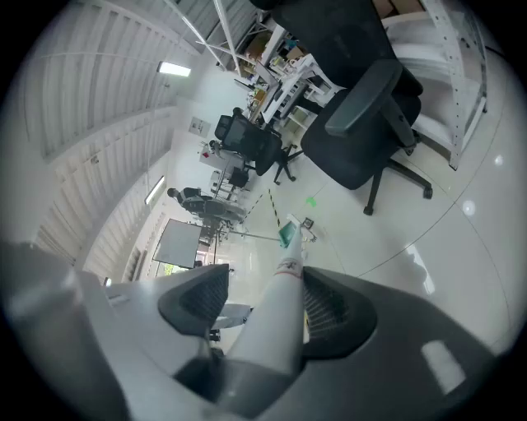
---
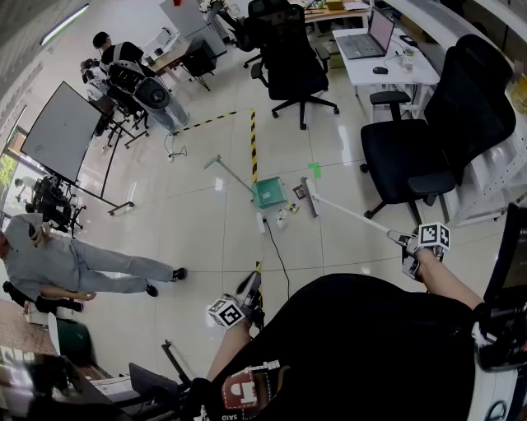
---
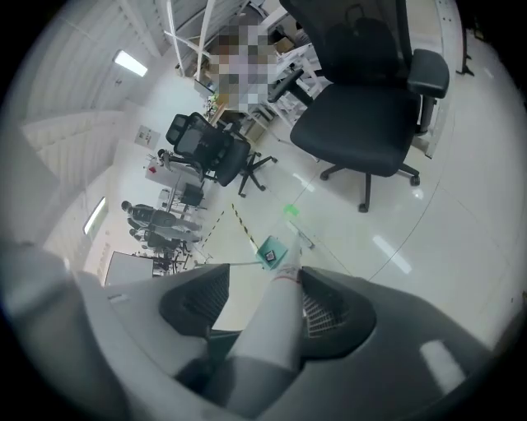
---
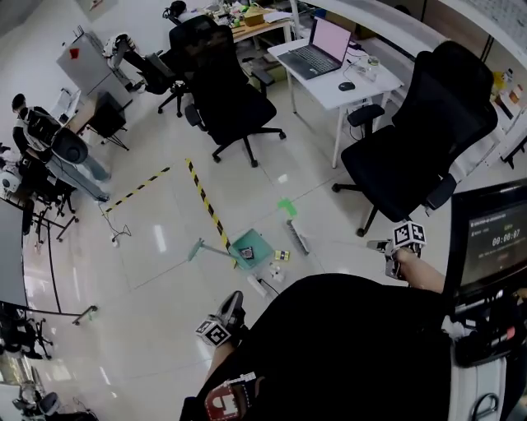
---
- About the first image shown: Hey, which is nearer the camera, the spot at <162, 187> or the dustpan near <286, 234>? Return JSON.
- {"estimate": "dustpan near <286, 234>"}
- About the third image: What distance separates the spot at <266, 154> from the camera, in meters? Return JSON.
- {"estimate_m": 1.6}
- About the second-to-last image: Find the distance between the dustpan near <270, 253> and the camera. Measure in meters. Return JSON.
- {"estimate_m": 1.1}
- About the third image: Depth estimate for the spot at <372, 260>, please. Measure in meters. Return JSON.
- {"estimate_m": 0.6}
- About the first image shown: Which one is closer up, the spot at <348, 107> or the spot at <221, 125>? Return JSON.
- {"estimate": "spot at <348, 107>"}
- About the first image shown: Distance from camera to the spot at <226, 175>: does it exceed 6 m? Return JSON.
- {"estimate": false}
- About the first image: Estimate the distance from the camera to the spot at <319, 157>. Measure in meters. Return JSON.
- {"estimate_m": 0.6}
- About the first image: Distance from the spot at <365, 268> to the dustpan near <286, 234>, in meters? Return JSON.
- {"estimate_m": 0.9}
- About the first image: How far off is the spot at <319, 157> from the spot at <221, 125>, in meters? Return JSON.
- {"estimate_m": 1.6}
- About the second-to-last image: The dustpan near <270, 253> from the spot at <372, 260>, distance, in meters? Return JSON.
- {"estimate_m": 0.8}
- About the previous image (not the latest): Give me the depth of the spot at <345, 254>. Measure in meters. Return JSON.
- {"estimate_m": 0.7}
